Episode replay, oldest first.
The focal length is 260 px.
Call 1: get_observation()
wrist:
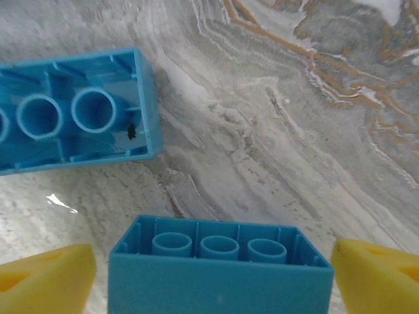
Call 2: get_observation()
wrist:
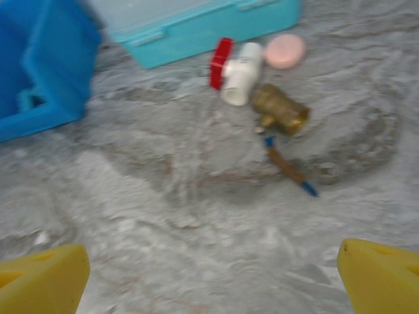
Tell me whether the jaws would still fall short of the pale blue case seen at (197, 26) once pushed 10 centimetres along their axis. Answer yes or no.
Yes.
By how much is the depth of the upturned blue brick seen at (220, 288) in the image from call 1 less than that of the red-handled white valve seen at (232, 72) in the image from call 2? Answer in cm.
23.4 centimetres.
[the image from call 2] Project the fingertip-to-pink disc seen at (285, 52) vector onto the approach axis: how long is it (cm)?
27.0 centimetres.
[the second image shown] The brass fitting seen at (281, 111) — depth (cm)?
26.4 centimetres.
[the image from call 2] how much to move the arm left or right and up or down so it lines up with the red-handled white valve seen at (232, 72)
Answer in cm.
Right: 2.7 centimetres, then up: 3.3 centimetres.
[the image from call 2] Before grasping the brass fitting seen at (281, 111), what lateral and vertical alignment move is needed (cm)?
Right: 7.4 centimetres, then up: 0.2 centimetres.
